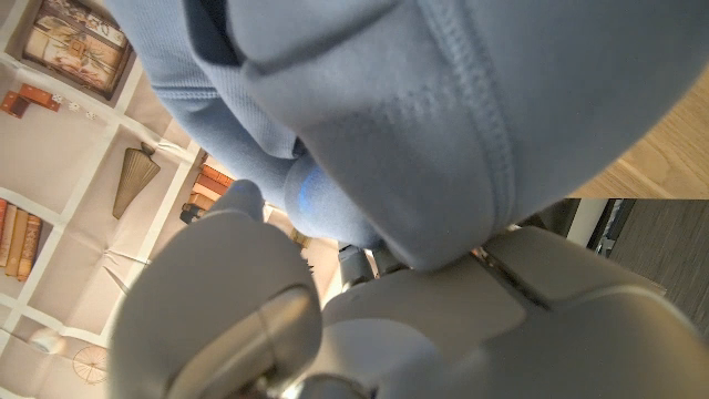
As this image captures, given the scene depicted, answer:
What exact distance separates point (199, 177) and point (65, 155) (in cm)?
23.4

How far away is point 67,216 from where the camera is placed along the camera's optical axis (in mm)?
445

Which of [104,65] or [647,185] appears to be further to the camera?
[104,65]

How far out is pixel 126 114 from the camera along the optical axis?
45.0 cm

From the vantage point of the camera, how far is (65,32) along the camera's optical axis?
1.372 feet

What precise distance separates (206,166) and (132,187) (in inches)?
5.30

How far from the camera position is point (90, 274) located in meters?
0.448

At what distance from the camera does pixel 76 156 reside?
0.445 meters

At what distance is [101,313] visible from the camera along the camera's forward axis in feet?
1.488

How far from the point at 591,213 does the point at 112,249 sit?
2059 millimetres

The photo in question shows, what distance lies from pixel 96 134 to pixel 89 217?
0.140 metres

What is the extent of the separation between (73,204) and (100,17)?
12.06 inches

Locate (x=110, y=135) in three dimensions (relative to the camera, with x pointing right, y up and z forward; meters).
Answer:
(-0.450, 0.128, 0.450)

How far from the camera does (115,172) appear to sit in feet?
1.486

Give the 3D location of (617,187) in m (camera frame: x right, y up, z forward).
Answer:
(0.305, 0.026, 0.286)

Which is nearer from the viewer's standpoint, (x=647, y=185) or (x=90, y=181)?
(x=647, y=185)

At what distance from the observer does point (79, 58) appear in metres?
0.430

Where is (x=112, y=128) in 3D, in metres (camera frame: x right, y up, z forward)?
(-0.445, 0.141, 0.449)

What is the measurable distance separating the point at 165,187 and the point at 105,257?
0.158 m

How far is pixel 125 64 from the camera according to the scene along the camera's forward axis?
17.38 inches
